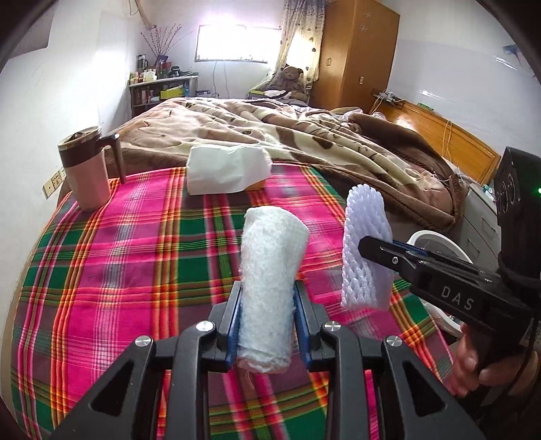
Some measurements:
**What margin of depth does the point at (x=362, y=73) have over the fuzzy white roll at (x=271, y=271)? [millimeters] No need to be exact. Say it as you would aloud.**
One thousand three hundred forty-two millimetres

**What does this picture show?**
A bedroom with a plaid-covered bed, a bunched-up brown patterned cover, and black grippers near white textured objects.

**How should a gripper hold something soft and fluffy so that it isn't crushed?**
Gently, with light pressure

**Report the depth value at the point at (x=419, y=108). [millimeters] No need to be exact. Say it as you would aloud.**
One thousand one hundred fifty-two millimetres

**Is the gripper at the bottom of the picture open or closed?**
It is partly open, with its fingers apart around a white object.

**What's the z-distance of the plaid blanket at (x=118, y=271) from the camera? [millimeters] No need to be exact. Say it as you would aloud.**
Two hundred four millimetres

